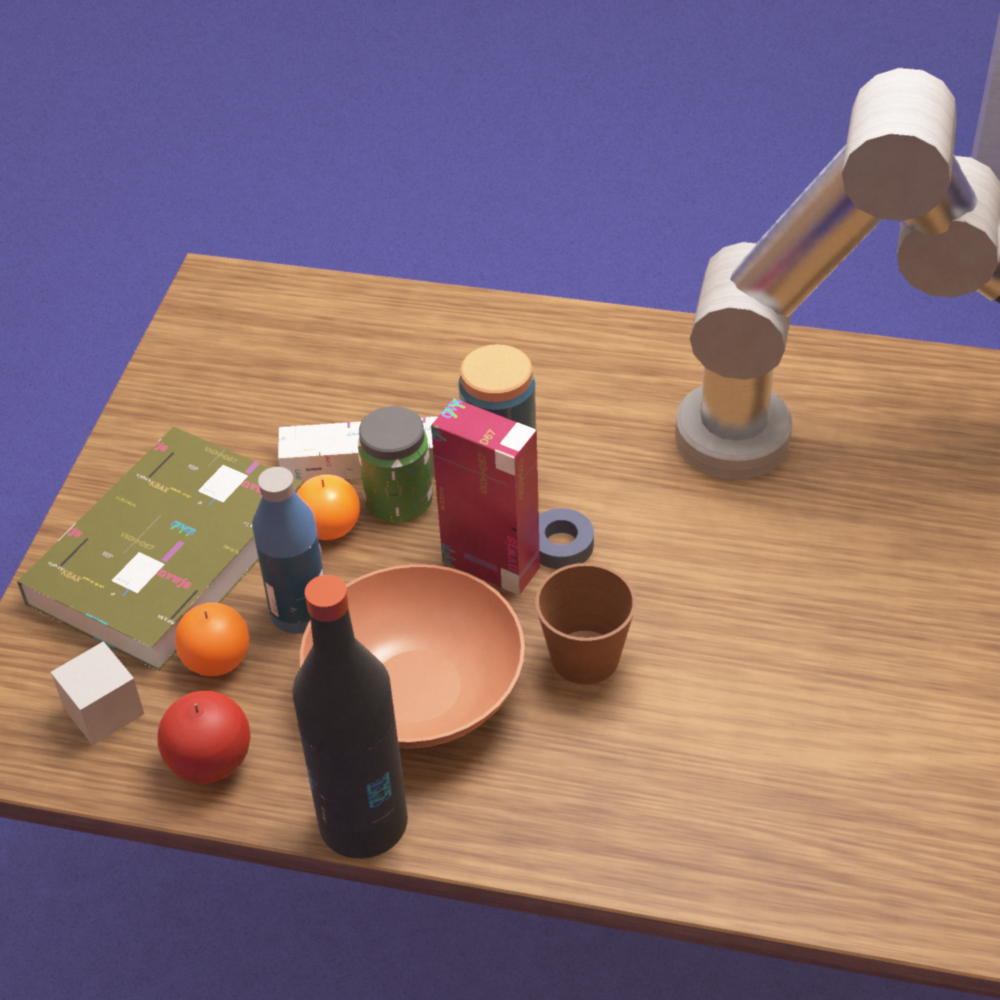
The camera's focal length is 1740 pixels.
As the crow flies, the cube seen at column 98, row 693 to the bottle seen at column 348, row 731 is 0.30 m.
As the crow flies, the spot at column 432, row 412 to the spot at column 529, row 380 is 0.21 m.
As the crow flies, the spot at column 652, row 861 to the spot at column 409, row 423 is 0.48 m.
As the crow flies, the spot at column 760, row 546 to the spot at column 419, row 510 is 0.33 m.
